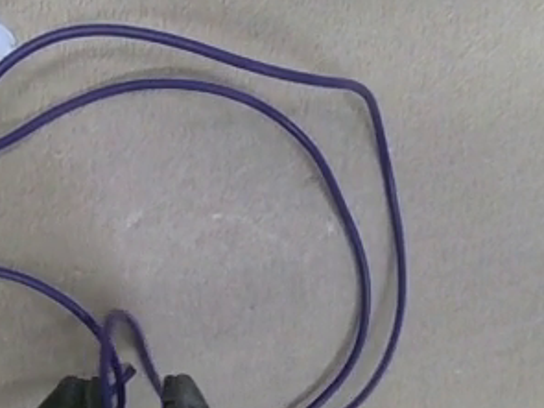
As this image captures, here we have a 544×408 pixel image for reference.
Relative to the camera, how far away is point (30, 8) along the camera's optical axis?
137 millimetres

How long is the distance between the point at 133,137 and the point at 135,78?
0.01m

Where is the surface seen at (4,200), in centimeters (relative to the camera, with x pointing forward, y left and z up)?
(14.4, 5.0, 0.1)

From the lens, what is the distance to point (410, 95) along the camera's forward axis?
0.561ft

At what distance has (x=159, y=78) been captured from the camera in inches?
5.87

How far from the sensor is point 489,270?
0.632 ft

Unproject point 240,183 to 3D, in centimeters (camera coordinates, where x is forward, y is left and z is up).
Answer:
(16.1, 0.7, 0.4)

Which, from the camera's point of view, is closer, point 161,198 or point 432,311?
point 161,198

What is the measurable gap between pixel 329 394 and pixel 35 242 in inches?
3.07

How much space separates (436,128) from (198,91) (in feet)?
0.18

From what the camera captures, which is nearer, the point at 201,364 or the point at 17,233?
the point at 17,233

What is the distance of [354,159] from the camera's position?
0.17 m

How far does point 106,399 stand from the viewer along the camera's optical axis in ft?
0.52

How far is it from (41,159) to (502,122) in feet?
0.33

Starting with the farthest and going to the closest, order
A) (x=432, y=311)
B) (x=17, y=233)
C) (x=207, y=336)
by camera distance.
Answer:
1. (x=432, y=311)
2. (x=207, y=336)
3. (x=17, y=233)

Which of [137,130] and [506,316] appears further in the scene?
[506,316]

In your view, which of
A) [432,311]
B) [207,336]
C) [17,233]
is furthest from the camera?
[432,311]

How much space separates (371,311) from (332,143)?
1.62 inches

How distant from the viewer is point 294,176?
6.53 inches

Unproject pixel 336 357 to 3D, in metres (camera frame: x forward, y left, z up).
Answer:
(0.183, -0.014, -0.035)

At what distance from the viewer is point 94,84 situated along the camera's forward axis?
0.14m

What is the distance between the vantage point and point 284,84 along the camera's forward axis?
160 mm

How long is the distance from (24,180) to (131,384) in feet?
0.16
